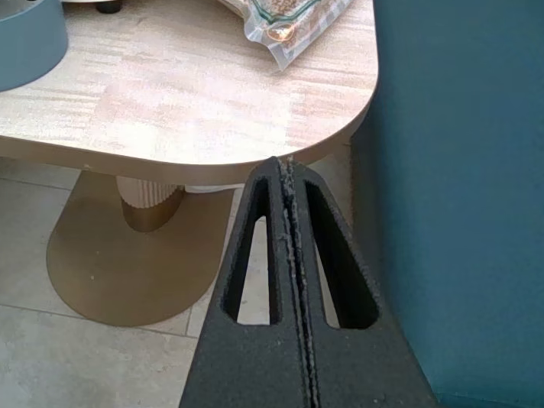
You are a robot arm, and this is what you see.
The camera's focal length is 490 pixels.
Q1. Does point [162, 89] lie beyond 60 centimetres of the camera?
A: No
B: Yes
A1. A

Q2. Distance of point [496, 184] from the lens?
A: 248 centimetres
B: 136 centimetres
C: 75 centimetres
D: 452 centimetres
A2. C

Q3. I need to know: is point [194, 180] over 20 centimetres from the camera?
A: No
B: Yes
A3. B

